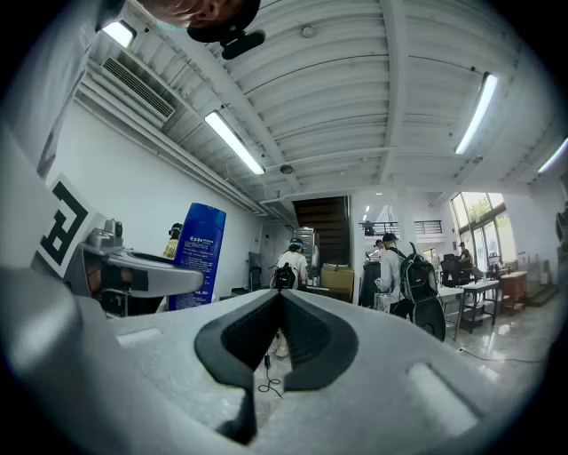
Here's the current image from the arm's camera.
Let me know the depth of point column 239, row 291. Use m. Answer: 3.08
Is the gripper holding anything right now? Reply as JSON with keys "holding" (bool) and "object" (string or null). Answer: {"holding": false, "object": null}
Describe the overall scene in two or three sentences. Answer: It's a wide fisheye view of a bright indoor workspace with white walls, a ribbed white ceiling and long tube lights. Several people are around the room, some wearing backpacks, with tables on the right near large windows. A blue bottle stands to the left of the gripper, near a black-and-white square marker.
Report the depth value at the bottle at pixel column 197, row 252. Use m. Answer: 0.15
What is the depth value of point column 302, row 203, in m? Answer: 3.36
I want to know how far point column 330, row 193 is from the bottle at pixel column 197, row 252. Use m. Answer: 2.81
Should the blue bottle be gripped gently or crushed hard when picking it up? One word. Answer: Gently
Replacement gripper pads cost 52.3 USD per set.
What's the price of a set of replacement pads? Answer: 52.3 USD per set
